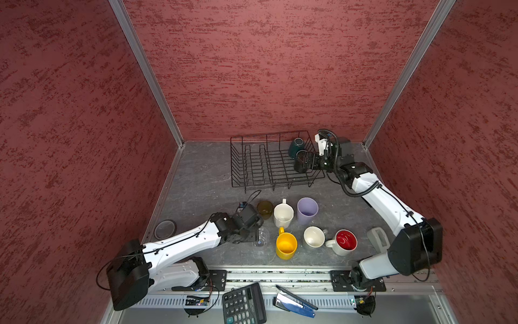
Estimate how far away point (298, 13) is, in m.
0.741
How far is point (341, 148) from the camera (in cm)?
62.4
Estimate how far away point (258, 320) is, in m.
0.658
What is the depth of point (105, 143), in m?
0.681
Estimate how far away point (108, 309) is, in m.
0.701
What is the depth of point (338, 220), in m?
0.925
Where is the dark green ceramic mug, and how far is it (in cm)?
(298, 144), 105.0 cm
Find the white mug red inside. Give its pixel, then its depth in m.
(345, 242), 0.836 m
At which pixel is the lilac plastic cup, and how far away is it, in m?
(308, 207), 0.854 m
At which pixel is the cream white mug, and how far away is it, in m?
(313, 236), 0.827 m
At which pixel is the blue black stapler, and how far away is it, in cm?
(283, 300), 70.1 cm
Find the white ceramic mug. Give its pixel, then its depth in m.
(283, 212), 0.877 m
